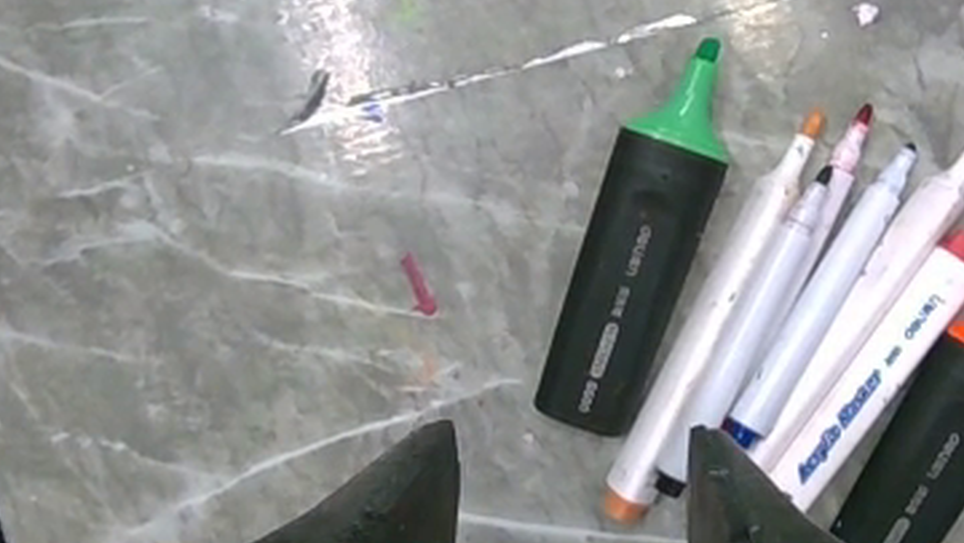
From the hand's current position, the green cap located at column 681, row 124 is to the right.
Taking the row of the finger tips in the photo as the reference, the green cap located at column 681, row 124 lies above it.
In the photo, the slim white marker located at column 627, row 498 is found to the right of the gripper.
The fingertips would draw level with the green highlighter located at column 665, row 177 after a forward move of 103 mm.
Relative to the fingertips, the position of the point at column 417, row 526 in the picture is lower.
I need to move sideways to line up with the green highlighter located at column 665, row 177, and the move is 19 mm to the right.
